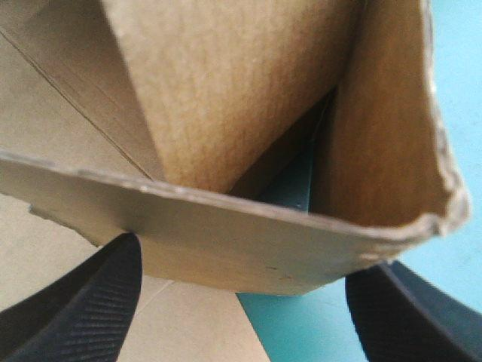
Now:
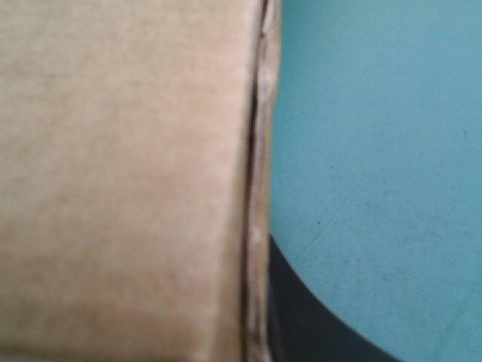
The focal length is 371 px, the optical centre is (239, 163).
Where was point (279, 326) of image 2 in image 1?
on the gripper
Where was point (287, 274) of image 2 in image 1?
on the gripper
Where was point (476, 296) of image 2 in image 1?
out of view
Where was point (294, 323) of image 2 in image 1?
on the gripper
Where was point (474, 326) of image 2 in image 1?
out of view
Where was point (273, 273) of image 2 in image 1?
on the gripper
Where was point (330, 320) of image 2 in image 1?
on the gripper
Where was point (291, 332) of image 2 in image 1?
on the gripper
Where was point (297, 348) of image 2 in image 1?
on the gripper
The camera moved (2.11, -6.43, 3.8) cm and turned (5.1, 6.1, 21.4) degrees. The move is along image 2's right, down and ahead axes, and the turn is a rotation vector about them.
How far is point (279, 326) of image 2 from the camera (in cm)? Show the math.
Match in image 1: it moves with the camera, so can't triangulate
Estimated depth ≈ 7.1 cm
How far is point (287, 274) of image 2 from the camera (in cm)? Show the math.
Match in image 1: it moves with the camera, so can't triangulate
Estimated depth ≈ 9.2 cm
